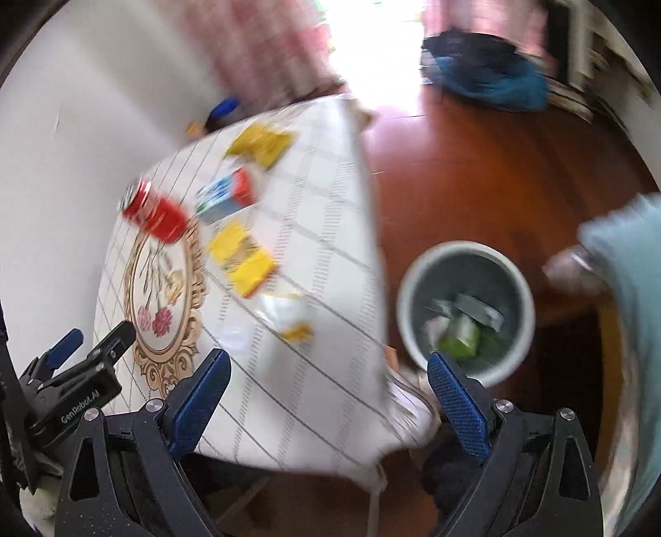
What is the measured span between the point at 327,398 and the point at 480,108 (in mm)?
1247

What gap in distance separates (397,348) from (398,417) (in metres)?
0.364

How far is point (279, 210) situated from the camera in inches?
12.10

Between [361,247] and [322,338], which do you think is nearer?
[322,338]

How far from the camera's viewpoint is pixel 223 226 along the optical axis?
1.063 ft

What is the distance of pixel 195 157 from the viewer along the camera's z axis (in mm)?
407

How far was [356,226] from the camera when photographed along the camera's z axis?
278 millimetres

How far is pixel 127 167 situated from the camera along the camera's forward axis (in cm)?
62.4

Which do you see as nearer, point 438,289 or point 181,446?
point 181,446

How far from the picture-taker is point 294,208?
30.2 centimetres

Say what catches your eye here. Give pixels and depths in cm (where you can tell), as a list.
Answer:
- crumpled white wrapper (284, 314): 26.5 cm
- round white bin (464, 310): 50.9 cm
- reddish wood floor (475, 165): 71.8 cm
- light blue blanket (631, 264)

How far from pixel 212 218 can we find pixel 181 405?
31.2 cm

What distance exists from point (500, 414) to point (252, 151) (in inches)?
15.20

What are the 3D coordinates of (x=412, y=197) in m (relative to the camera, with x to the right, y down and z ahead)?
(0.263, -0.263, 0.739)

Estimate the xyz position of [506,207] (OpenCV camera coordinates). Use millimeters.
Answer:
(573, -237, 649)

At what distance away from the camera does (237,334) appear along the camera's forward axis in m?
0.271

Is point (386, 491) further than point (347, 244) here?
Yes

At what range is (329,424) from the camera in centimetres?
22.1
